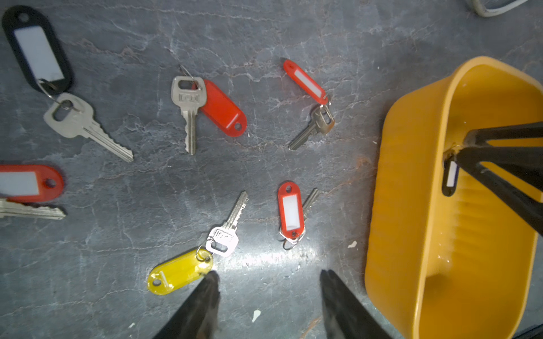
### Which side of the red-tagged key at column 293, row 69, right or left, should a spoon go if it must sit between the red-tagged key at column 293, row 69 and the yellow-tagged key at column 183, row 270 in the picture?
left

### Along the camera's left-right direction, which way would the yellow-tagged key at column 183, row 270 have to move to get closer to the red-tagged key at column 293, row 69: left or right?
right

### In top-left-origin pixel coordinates, would checking whether the y of the yellow-tagged key at column 183, row 270 exceeds the y of the red-tagged key at column 293, row 69 return true?
yes

